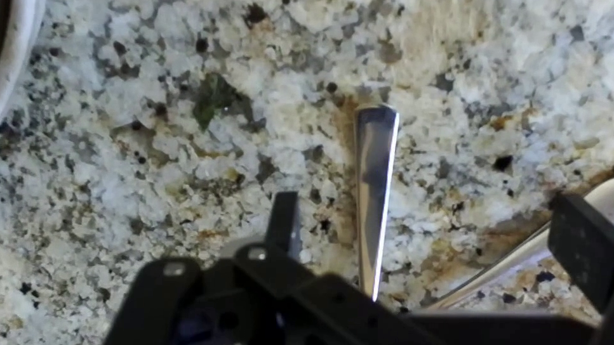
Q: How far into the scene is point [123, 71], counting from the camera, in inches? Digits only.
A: 8.9
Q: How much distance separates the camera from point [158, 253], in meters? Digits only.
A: 0.247
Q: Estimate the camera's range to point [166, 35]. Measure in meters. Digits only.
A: 0.217
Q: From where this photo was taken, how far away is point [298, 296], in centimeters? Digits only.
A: 9.1
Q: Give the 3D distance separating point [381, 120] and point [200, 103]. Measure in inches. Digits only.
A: 3.3
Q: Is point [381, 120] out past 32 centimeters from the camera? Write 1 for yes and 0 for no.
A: 0
